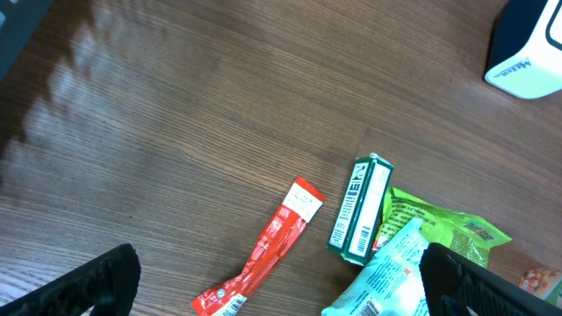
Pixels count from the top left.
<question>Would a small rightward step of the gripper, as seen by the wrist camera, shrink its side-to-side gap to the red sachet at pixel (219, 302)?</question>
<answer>no</answer>
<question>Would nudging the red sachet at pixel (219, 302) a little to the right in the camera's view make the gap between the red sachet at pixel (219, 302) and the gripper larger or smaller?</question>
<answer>smaller</answer>
